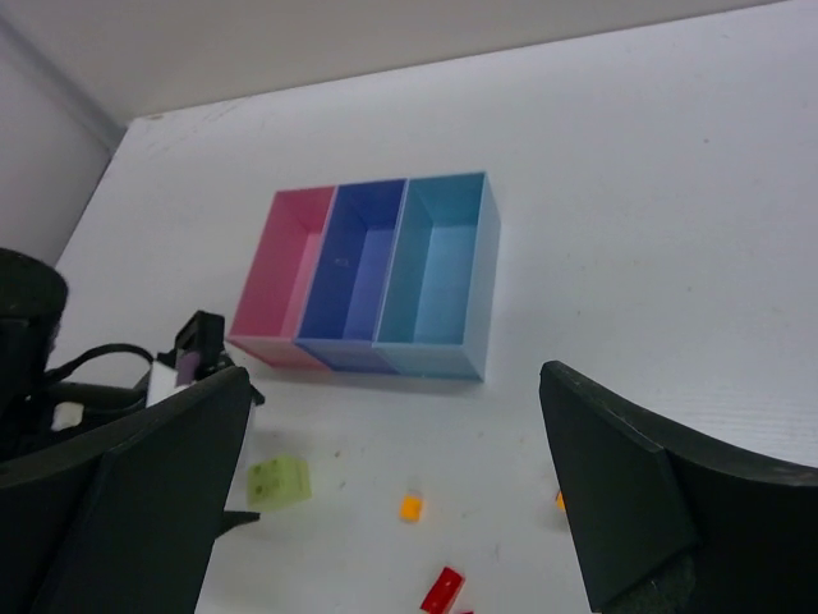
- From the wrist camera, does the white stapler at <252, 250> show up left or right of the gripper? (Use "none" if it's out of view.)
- none
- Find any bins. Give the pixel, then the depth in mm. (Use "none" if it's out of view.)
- <347, 349>, 415 millimeters
